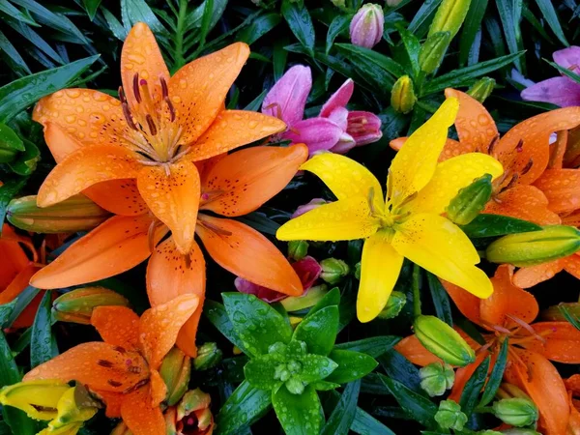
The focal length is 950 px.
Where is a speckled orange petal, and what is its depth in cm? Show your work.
Location: (101, 253)
Edge pixels: (34, 285), (163, 226)
Apparent size = sqrt((163 - 34)^2 + (285 - 226)^2) = 142 px
True size ≈ 9.0 cm
Distance from the camera = focal length * true size / apparent size = 950 * 9.0 / 142 = 60.2 cm
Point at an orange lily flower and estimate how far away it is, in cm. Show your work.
Location: (151, 131)
Edge pixels: (39, 191), (247, 56)
Apparent size = sqrt((247 - 39)^2 + (191 - 56)^2) = 248 px
True size ≈ 16.0 cm
Distance from the camera = focal length * true size / apparent size = 950 * 16.0 / 248 = 61.3 cm
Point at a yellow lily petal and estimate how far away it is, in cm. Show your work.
Location: (420, 154)
Edge pixels: (392, 203), (454, 98)
Apparent size = sqrt((454 - 392)^2 + (203 - 98)^2) = 122 px
True size ≈ 7.7 cm
Distance from the camera = focal length * true size / apparent size = 950 * 7.7 / 122 = 60.0 cm
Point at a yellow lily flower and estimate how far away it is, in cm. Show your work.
Location: (400, 213)
Edge pixels: (278, 238), (501, 164)
Apparent size = sqrt((501 - 278)^2 + (238 - 164)^2) = 235 px
True size ≈ 14.6 cm
Distance from the camera = focal length * true size / apparent size = 950 * 14.6 / 235 = 59.0 cm
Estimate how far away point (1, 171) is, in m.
0.643
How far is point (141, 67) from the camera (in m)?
0.624
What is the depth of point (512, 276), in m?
0.648
